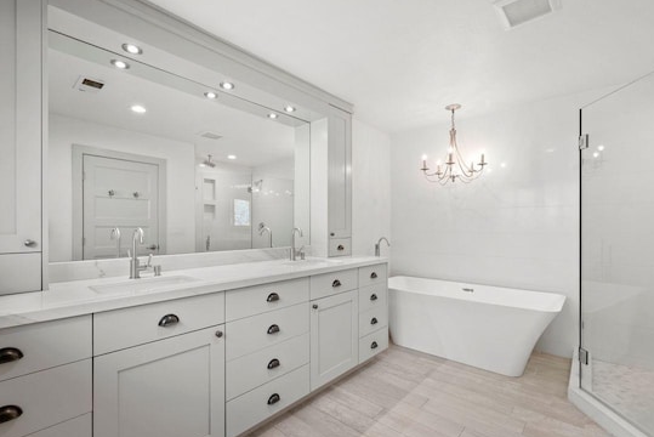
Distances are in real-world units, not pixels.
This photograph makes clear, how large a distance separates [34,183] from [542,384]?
348 cm

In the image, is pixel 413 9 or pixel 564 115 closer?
pixel 413 9

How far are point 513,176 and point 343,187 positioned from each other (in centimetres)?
179

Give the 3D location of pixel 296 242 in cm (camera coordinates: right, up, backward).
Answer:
(-29, -23, -294)

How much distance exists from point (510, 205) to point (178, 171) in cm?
315

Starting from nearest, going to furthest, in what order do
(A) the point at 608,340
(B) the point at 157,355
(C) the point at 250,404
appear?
1. (B) the point at 157,355
2. (C) the point at 250,404
3. (A) the point at 608,340

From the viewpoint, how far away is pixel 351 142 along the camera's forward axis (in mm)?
3195

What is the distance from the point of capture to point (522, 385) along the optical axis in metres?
2.32

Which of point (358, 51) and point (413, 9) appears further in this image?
point (358, 51)

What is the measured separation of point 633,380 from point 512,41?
2355 mm

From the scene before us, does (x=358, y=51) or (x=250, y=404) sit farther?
(x=358, y=51)

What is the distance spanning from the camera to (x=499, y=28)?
190 centimetres

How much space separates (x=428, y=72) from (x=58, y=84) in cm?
244

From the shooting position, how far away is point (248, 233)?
2.55m

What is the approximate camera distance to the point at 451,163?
3.24 metres

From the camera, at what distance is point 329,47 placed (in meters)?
2.12

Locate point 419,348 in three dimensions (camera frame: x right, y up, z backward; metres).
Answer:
(0.92, -1.30, -2.97)

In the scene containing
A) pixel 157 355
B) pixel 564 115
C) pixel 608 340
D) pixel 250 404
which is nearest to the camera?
pixel 157 355

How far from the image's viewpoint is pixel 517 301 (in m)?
2.99

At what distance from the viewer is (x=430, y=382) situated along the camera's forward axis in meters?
2.38

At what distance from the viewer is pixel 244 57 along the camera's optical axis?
2.15 m

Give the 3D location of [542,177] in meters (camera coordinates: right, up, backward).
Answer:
(2.15, 0.40, -2.99)

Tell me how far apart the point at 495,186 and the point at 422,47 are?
6.02 ft
